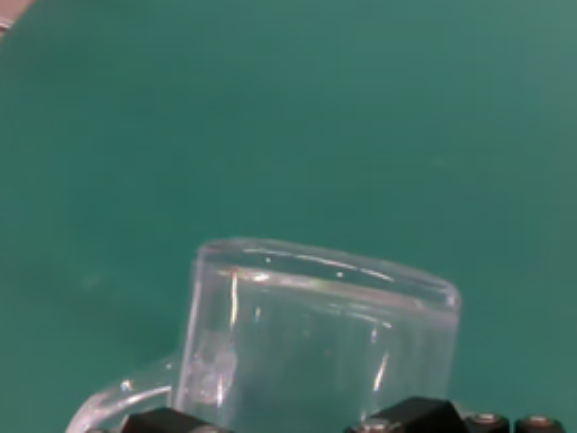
the point at (573,381) distance to camera = 442 mm.
the point at (542,77) z distance from camera = 539 mm.
camera-to-point at (49,277) distance = 504 mm.
